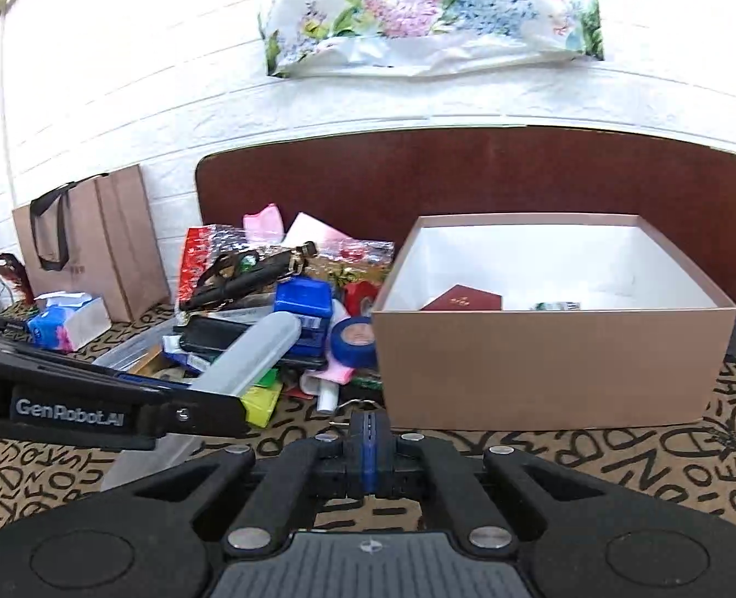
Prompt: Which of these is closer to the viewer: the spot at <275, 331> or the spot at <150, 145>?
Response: The closer one is the spot at <275, 331>.

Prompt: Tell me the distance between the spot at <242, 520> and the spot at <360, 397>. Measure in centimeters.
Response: Approximately 32.9 centimeters.

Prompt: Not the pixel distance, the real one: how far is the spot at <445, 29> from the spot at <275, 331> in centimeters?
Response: It's about 43.5 centimeters.

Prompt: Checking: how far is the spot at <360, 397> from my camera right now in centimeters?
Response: 38.2 centimeters, roughly.

